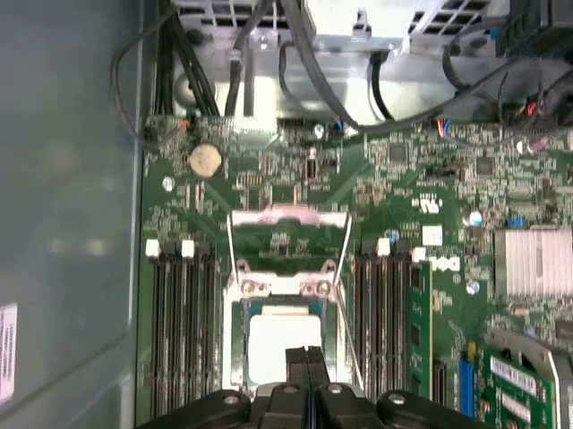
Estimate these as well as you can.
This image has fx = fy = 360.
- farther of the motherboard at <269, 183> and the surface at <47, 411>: the motherboard at <269, 183>
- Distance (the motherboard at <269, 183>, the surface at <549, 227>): 18.1 centimetres
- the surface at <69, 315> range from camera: 14.9 centimetres
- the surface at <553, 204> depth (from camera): 23.1 centimetres
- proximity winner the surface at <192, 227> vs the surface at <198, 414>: the surface at <198, 414>
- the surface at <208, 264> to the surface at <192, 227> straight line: 2.6 centimetres
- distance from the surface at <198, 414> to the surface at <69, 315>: 8.7 centimetres
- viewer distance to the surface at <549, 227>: 22.5 centimetres
